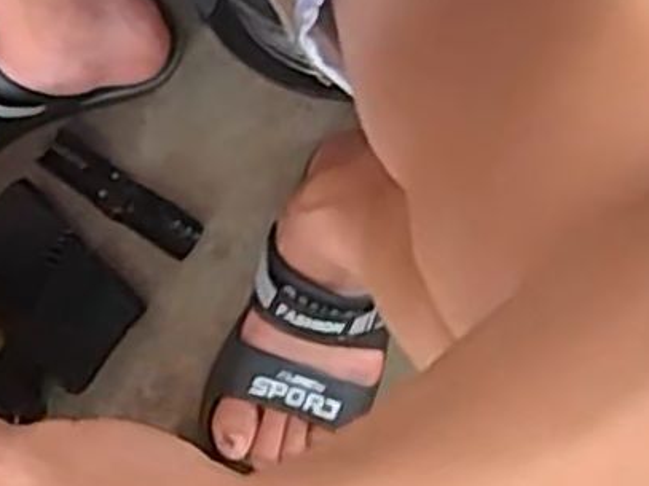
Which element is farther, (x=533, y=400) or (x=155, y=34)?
(x=155, y=34)

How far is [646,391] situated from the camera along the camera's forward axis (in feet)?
0.750

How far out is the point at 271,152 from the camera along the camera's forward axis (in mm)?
750

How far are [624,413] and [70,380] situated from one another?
0.533 meters

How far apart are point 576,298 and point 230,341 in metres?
0.474

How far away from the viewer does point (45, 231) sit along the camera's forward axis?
70.0 centimetres

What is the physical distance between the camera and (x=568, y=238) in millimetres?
282

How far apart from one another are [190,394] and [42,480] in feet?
1.564

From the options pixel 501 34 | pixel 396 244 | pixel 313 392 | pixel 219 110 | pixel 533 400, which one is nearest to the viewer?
pixel 533 400

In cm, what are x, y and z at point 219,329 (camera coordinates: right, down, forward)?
(-7.6, 6.2, 72.1)

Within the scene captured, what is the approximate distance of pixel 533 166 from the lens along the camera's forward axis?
1.059 ft

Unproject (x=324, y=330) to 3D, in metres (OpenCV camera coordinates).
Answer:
(0.000, 0.056, 0.653)

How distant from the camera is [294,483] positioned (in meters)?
0.227

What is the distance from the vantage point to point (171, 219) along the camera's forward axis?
0.727m

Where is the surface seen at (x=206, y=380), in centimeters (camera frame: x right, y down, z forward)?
(-8.4, 9.8, 71.5)

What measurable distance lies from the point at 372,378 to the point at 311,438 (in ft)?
0.191

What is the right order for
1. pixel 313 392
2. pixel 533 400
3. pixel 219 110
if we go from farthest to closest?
pixel 219 110, pixel 313 392, pixel 533 400

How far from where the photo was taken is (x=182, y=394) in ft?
2.340

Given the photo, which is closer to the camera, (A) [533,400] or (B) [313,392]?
(A) [533,400]

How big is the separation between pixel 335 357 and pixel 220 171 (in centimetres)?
16.8

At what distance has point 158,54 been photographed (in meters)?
0.699

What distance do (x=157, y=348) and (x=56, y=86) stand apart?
0.198 m
